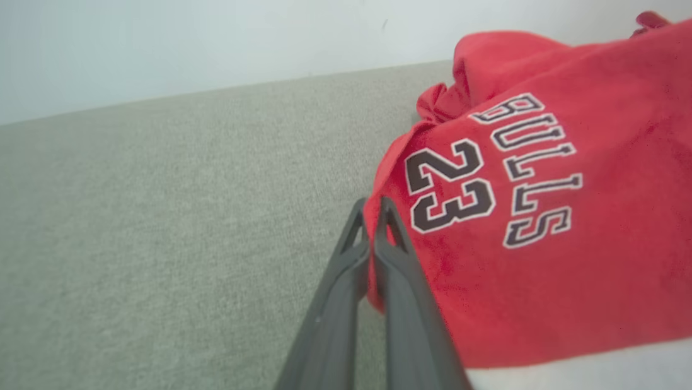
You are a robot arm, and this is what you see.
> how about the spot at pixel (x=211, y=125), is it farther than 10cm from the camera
Yes
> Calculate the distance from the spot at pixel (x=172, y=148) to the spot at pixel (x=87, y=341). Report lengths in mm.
133mm
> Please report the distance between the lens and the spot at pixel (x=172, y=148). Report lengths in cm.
22.2cm
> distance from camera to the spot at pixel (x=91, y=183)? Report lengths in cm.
19.9cm
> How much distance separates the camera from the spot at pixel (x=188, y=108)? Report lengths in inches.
10.4in
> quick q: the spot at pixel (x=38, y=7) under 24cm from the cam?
No
